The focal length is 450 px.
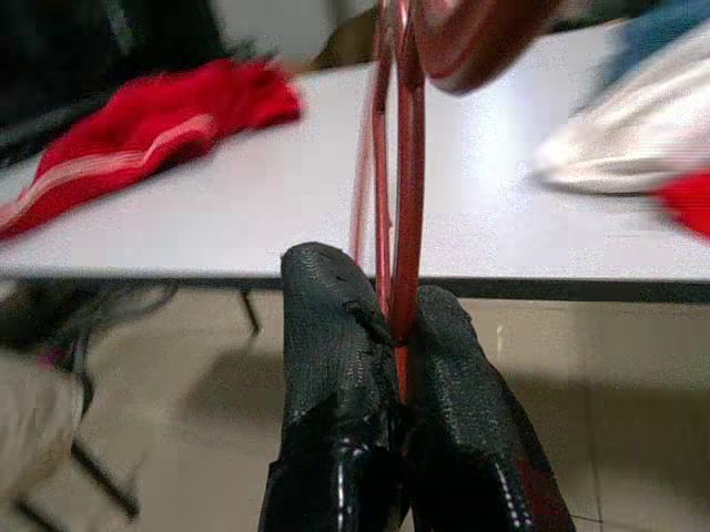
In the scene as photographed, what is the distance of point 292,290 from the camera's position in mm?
78

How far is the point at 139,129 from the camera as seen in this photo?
1.738 feet

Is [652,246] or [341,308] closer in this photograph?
[341,308]

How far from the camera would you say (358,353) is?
63mm

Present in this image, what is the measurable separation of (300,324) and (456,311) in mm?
28

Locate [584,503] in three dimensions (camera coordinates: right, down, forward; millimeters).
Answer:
(398, 413, 774)

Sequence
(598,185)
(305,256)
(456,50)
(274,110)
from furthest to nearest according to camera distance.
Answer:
1. (274,110)
2. (598,185)
3. (305,256)
4. (456,50)

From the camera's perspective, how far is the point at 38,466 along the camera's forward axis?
0.638 meters

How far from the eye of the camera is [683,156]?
260 mm

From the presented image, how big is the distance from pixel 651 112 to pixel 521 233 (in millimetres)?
116

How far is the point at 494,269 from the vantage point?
0.770 ft

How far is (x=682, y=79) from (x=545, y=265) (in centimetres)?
15.6

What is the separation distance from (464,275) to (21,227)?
1.486 feet

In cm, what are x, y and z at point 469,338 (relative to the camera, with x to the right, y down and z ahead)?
(1.9, 1.2, 7.2)

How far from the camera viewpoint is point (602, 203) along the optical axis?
0.263 meters

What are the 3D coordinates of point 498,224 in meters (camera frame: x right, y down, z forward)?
(0.087, -0.023, 0.268)

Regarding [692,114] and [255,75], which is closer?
[692,114]

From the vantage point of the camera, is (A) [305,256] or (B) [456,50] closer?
(B) [456,50]

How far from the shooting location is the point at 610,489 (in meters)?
0.782

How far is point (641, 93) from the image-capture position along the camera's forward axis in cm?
28.2

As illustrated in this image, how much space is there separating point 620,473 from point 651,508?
2.39 inches

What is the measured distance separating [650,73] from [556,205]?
0.108m

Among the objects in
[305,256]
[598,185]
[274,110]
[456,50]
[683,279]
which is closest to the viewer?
[456,50]
